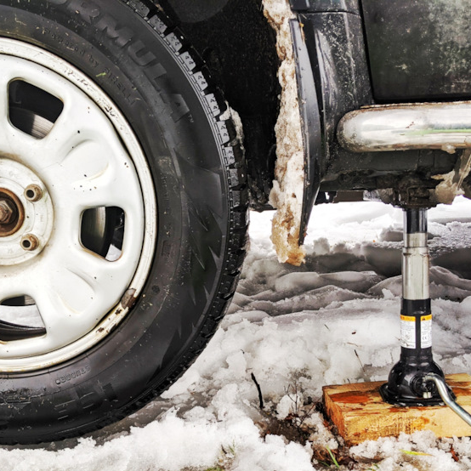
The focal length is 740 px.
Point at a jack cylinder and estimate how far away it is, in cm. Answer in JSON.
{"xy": [415, 321], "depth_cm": 104.7}
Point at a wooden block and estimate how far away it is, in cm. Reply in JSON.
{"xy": [397, 420], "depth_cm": 102.8}
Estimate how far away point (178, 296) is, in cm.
95.2
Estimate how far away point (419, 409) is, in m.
1.03
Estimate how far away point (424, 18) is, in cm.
91.9
